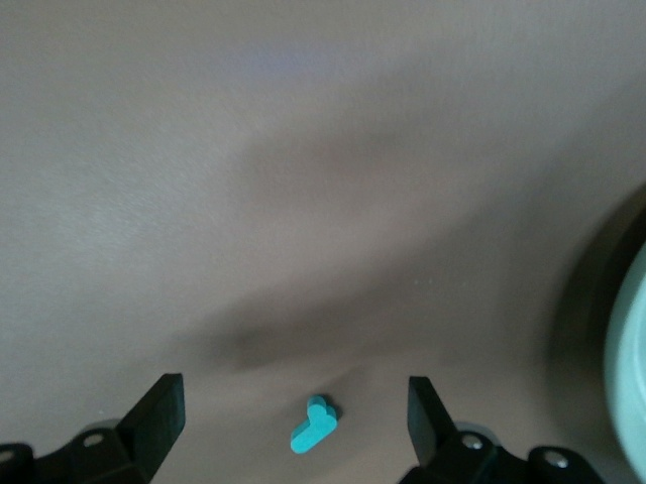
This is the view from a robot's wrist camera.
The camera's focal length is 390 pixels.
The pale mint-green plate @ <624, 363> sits 132 mm from the gripper's fingertips.
